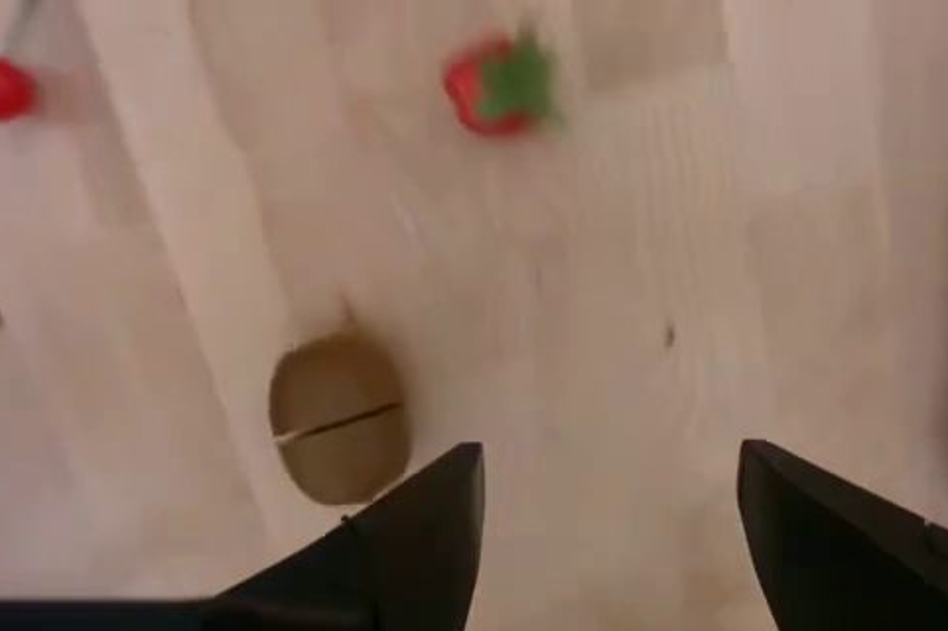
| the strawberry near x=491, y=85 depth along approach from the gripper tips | 0.13 meters |
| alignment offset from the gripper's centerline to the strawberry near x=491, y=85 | left 0.03 meters, up 0.07 meters |
